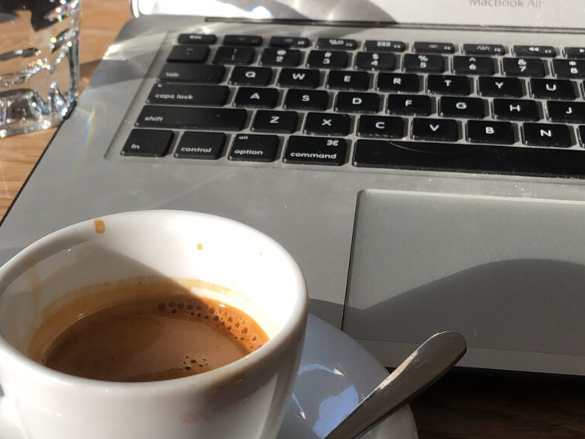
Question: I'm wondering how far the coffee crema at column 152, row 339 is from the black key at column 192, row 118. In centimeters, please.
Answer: approx. 12 centimeters

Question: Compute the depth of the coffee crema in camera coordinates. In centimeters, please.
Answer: approx. 32 centimeters

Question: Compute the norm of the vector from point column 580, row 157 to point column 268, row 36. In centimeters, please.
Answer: approx. 14 centimeters

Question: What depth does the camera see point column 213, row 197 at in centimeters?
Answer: approx. 39 centimeters

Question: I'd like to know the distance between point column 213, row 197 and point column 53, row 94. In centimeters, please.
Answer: approx. 10 centimeters

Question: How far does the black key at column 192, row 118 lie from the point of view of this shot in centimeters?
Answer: approx. 43 centimeters

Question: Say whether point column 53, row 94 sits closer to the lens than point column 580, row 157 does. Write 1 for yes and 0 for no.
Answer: 0

